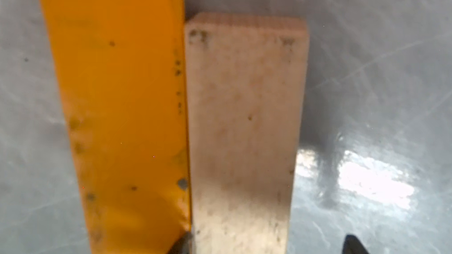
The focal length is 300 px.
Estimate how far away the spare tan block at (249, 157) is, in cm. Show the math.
Actual size ≈ 2.8 cm
Edges: (189, 154), (296, 160)
Apparent size = √((296 - 189)² + (160 - 154)²) = 107 px
Depth = focal length · actual size / apparent size = 300 · 2.8 / 107 = 7.9 cm
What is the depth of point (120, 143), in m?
0.08
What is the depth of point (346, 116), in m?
0.09
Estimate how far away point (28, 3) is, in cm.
8.1
